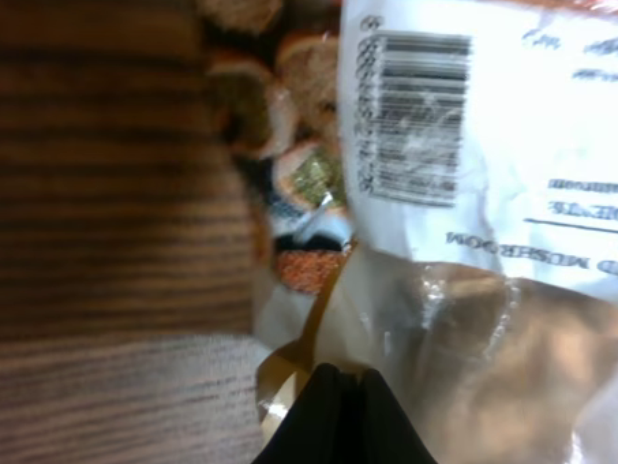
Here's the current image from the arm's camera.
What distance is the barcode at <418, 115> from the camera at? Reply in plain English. Seen from the camera, the barcode at <418, 115> lies at a depth of 8.7 centimeters.
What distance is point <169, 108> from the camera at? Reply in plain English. Seen from the camera, point <169, 108> lies at a depth of 8.0 centimeters.
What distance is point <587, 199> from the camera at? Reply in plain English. Seen from the camera, point <587, 199> lies at a depth of 10.2 centimeters.
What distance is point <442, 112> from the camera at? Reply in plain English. Seen from the camera, point <442, 112> lies at a depth of 8.8 centimeters.
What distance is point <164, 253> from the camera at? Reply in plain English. Seen from the camera, point <164, 253> lies at a depth of 9.0 centimeters.
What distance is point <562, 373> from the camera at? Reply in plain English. Seen from the camera, point <562, 373> lies at a depth of 12.7 centimeters.
